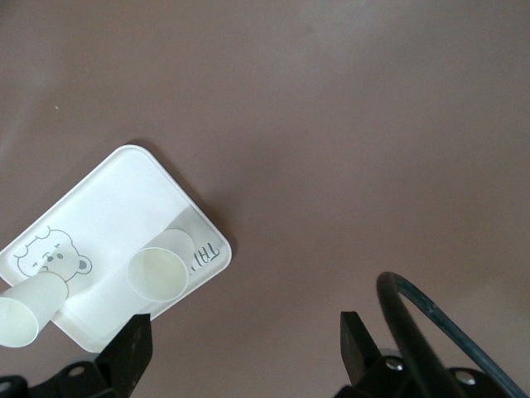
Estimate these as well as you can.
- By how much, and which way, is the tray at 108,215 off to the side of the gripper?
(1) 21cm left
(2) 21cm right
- (1) 21cm left
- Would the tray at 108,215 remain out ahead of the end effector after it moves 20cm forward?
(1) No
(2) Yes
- (2) Yes
